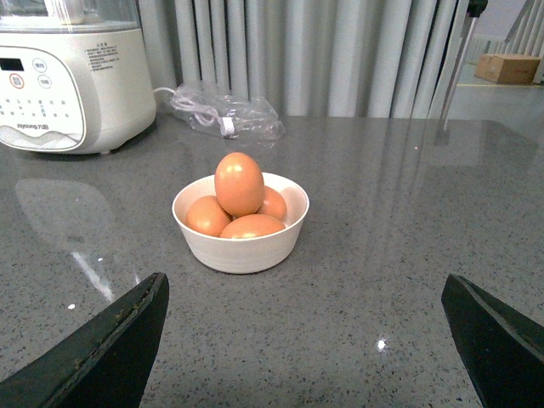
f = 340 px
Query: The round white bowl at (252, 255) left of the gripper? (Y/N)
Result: Y.
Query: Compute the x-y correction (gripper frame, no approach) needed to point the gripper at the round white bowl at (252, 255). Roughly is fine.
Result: Move the gripper 0.02 metres left and 0.09 metres down.
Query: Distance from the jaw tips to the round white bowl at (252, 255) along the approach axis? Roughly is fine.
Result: I'd say 0.13 metres.
